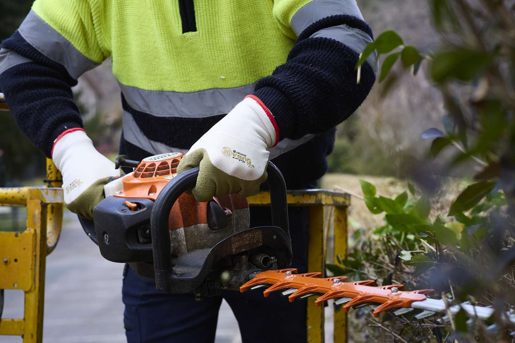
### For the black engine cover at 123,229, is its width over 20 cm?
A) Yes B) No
B

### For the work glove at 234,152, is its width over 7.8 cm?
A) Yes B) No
A

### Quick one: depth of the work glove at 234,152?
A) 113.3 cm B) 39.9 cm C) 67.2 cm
A

